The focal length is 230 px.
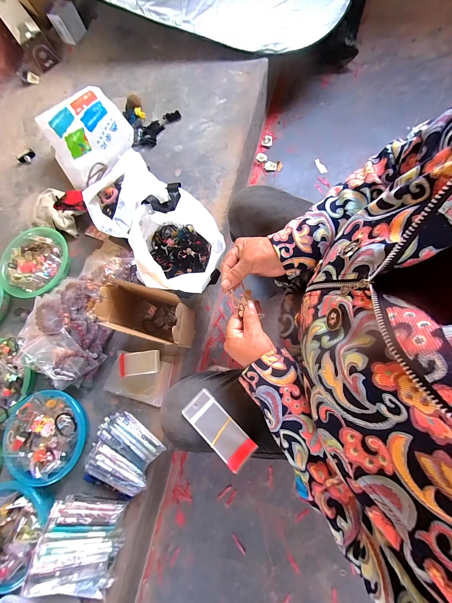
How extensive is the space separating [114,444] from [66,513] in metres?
0.163

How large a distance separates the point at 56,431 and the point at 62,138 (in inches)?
36.88

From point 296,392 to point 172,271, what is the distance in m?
0.540

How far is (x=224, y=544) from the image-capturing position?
714 millimetres

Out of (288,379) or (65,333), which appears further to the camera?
(65,333)

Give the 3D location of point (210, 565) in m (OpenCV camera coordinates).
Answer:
(-0.048, 0.808, 0.707)

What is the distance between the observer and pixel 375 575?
20.4 centimetres

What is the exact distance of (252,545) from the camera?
2.325 ft

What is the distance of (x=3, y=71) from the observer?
1.071m

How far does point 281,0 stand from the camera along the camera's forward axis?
3.070ft

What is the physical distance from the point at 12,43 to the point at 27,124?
42.4cm

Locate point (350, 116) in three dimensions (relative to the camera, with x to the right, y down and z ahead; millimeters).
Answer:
(567, -844, 1053)

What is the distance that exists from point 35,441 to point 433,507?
812 mm

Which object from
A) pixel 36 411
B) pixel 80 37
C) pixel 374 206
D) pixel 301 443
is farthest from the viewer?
pixel 80 37

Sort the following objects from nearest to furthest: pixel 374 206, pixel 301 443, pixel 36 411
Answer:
pixel 374 206 < pixel 301 443 < pixel 36 411

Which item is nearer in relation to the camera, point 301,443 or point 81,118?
point 301,443

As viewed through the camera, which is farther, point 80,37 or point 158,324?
point 80,37

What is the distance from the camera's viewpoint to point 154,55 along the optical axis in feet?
3.366

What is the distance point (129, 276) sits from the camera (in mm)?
721

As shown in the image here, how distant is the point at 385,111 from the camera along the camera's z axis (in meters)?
1.026

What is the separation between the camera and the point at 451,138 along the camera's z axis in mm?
222

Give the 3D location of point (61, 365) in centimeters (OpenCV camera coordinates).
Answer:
(-45.2, 17.6, 63.2)

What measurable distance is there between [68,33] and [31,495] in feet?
5.991
